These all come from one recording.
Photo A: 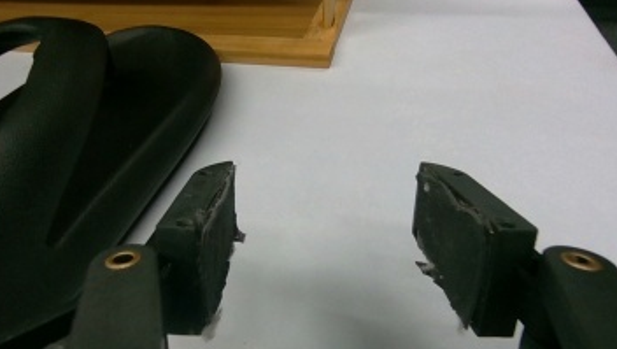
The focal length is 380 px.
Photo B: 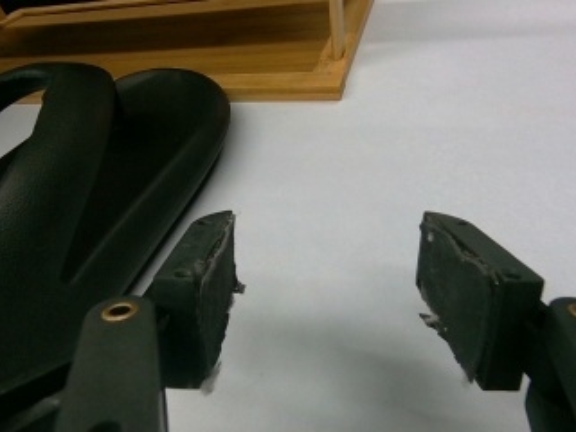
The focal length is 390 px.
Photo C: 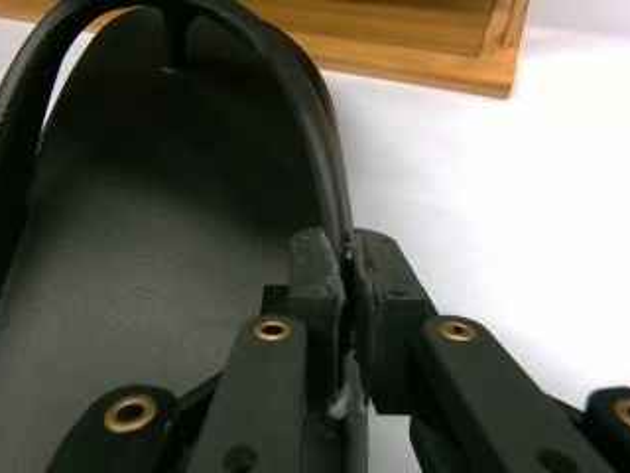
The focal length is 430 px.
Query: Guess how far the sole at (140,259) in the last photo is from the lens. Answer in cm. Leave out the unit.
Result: 14.1
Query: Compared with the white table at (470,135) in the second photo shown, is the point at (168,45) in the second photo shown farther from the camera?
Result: yes
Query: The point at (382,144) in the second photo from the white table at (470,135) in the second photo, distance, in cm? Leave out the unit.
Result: 4.3
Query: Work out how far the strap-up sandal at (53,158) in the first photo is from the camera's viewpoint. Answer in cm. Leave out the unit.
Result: 12.1
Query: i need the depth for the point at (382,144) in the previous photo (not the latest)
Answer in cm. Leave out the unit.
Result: 19.9
